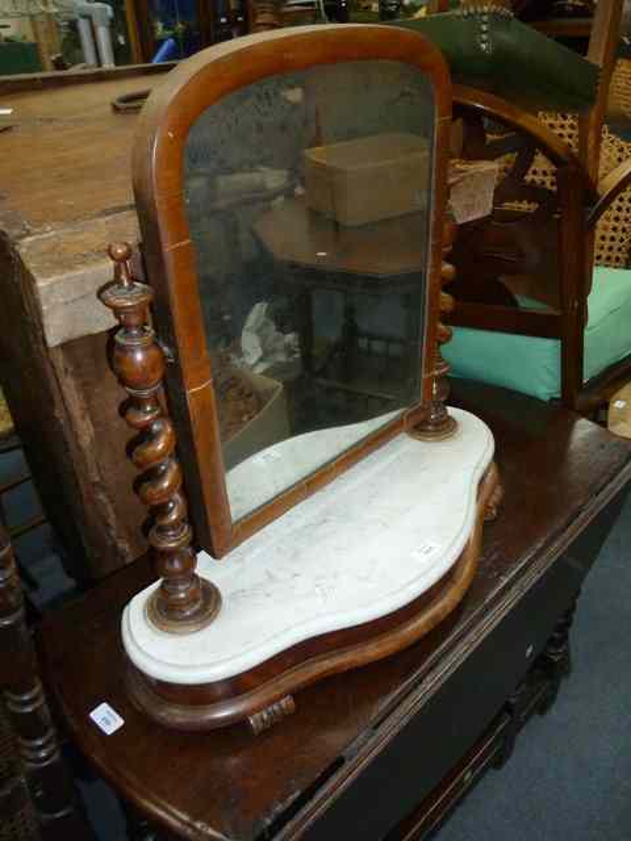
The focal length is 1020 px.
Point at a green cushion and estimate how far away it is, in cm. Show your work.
Location: (509, 58)
Endpoints: (388, 21), (596, 95)
Size in pixels = sqrt((596 - 388)^2 + (95 - 21)^2) = 221 px
Physical size: about 32.5 cm
Depth = focal length * physical size / size in pixels = 1020 * 32.5 / 221 = 150.0 cm
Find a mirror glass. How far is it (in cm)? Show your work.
Location: (312, 263)
Endpoints: (280, 492), (331, 66)
Size in pixels = sqrt((331 - 280)^2 + (492 - 66)^2) = 429 px
Physical size: about 49.6 cm
Depth = focal length * physical size / size in pixels = 1020 * 49.6 / 429 = 117.9 cm
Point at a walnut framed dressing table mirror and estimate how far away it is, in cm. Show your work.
Location: (291, 372)
Endpoints: (275, 719), (306, 30)
Size in pixels = sqrt((306 - 275)^2 + (719 - 30)^2) = 690 px
Physical size: about 79.4 cm
Depth = focal length * physical size / size in pixels = 1020 * 79.4 / 690 = 117.4 cm
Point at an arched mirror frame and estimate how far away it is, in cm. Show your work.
Location: (180, 250)
Endpoints: (208, 549), (295, 29)
Size in pixels = sqrt((295 - 208)^2 + (549 - 29)^2) = 527 px
Physical size: about 52.8 cm
Depth = focal length * physical size / size in pixels = 1020 * 52.8 / 527 = 102.2 cm
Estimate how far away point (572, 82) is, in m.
1.571
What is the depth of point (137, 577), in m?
1.400
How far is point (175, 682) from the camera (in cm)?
112.8
